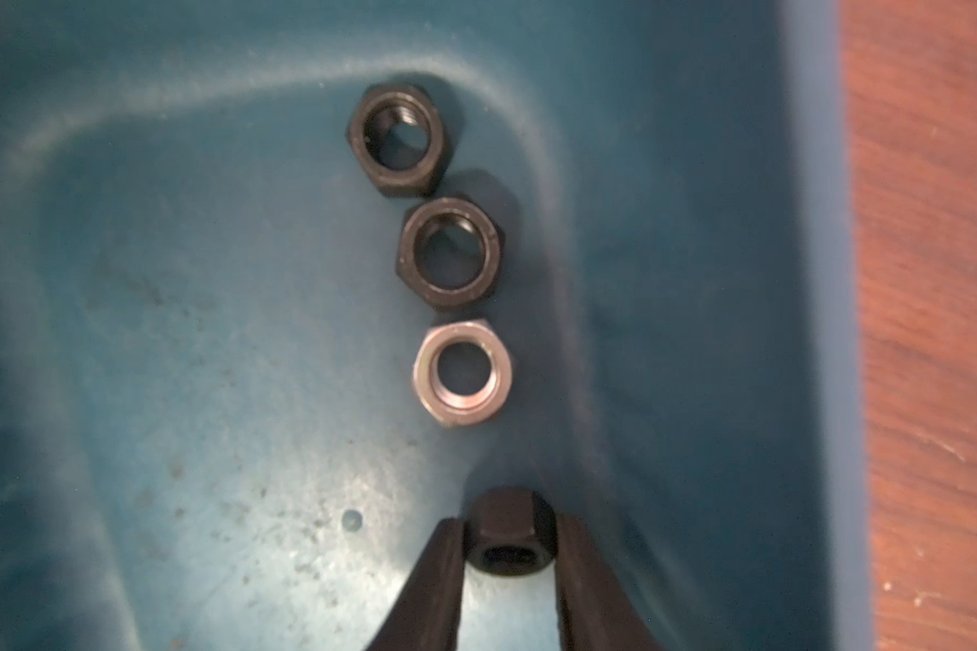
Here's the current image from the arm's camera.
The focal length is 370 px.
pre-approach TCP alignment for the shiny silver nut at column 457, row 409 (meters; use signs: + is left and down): 0.01, -0.03
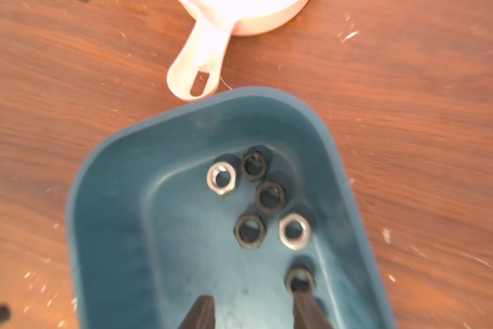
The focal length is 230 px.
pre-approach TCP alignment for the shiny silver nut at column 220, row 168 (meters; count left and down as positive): 0.03, -0.01
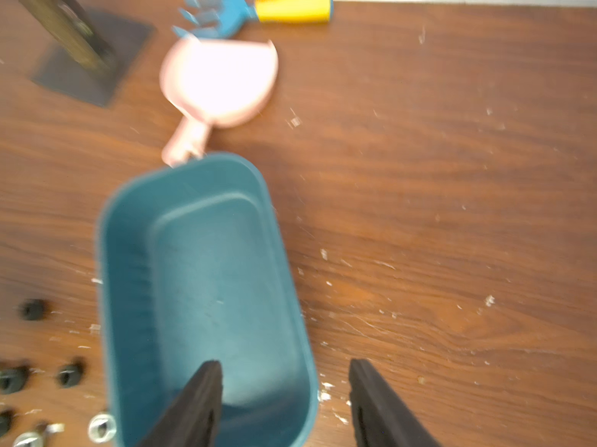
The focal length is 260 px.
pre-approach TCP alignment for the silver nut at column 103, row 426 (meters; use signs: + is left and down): 0.18, 0.20
